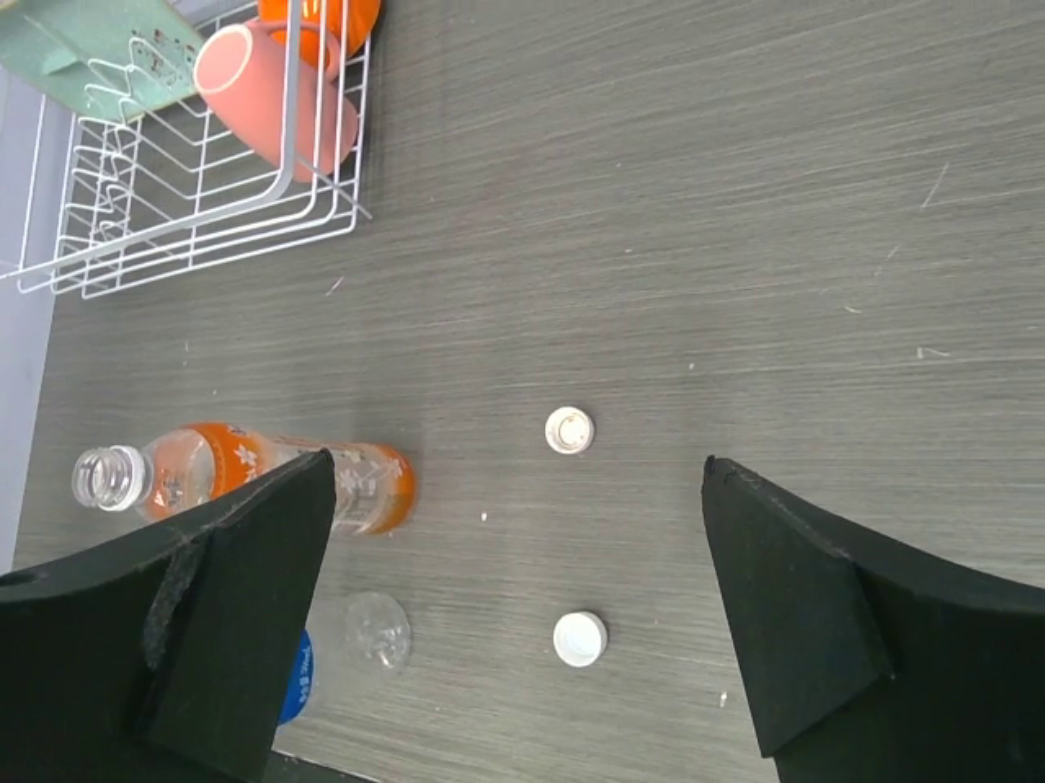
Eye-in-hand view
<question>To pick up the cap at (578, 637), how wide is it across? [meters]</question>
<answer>0.032 m</answer>
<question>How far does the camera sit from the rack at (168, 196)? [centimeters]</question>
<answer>64.4 cm</answer>
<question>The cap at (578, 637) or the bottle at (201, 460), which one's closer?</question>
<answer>The bottle</answer>
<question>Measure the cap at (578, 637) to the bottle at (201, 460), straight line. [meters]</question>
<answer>0.236 m</answer>
